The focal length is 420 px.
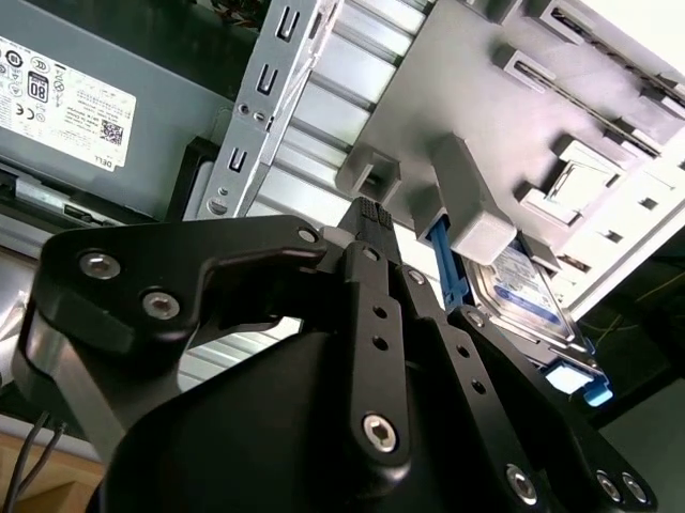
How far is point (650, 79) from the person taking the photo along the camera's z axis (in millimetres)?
295

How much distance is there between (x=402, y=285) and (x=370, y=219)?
4.0 cm

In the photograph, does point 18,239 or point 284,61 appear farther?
point 18,239

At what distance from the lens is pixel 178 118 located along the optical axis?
19.2 centimetres

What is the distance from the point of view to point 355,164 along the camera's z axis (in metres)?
0.358

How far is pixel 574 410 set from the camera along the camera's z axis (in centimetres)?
9.6

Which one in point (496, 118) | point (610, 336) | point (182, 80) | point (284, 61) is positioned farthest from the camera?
point (610, 336)

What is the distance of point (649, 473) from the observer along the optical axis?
157.1 centimetres

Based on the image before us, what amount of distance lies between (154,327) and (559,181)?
35.5 centimetres

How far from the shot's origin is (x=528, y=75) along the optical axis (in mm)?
294

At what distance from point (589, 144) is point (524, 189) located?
0.193 ft

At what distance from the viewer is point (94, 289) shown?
0.068 meters

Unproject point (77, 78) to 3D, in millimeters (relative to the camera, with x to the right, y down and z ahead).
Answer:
(-117, -78, 185)

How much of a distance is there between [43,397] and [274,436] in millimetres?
48

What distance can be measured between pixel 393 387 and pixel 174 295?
42mm

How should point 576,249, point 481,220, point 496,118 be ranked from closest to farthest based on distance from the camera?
point 481,220, point 496,118, point 576,249

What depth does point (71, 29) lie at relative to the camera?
0.174 m

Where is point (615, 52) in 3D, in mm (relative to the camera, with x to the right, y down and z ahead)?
(189, -139, 288)

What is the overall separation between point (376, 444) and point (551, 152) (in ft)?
1.140

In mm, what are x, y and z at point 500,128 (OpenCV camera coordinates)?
(127, -101, 337)

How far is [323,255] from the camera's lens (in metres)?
0.115

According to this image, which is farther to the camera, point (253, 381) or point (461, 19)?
point (461, 19)

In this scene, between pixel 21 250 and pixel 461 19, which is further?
pixel 21 250
